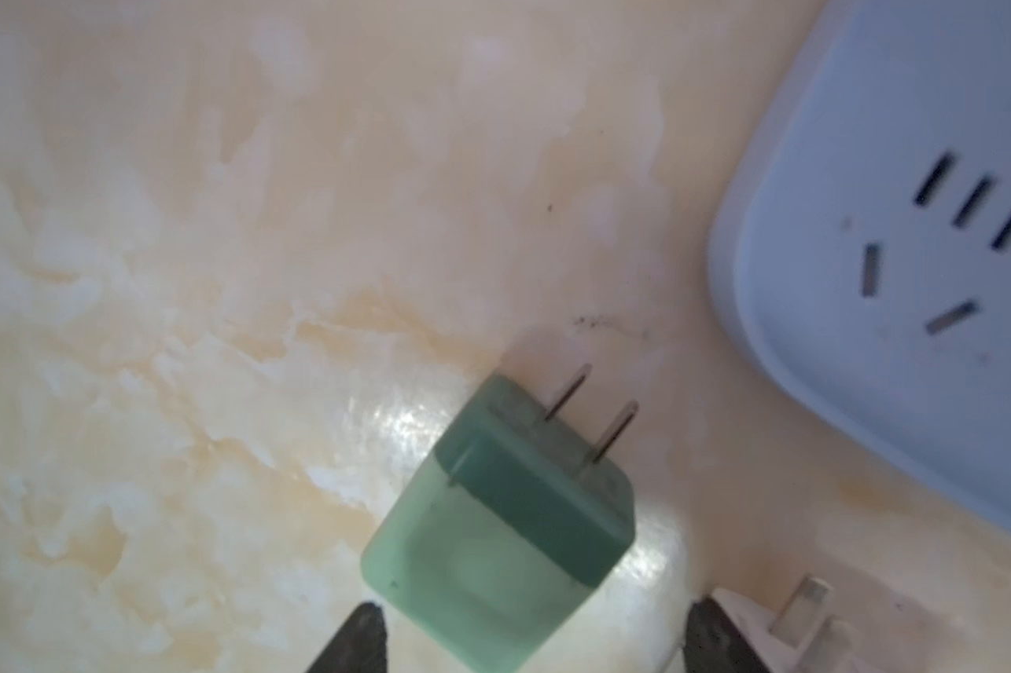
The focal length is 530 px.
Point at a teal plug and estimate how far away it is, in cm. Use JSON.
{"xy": [509, 529], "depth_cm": 10.0}
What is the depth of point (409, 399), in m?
0.127
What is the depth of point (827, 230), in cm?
8.0
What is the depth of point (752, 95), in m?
0.105
